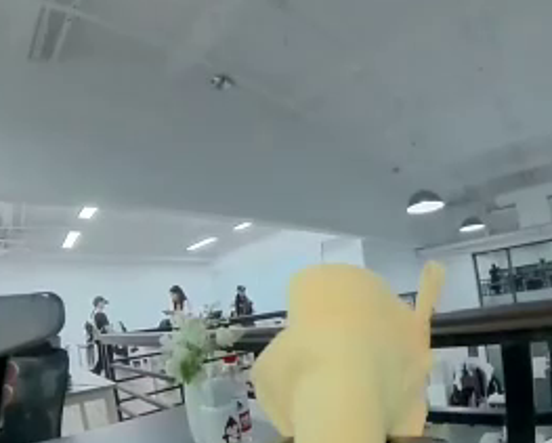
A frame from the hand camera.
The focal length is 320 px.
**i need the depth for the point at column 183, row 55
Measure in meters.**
3.008

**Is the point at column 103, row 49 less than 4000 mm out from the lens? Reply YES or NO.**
YES

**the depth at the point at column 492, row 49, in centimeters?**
270.4

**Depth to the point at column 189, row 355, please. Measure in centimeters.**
68.1

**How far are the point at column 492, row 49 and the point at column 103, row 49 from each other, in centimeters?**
378.7

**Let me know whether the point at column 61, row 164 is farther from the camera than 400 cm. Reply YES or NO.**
NO

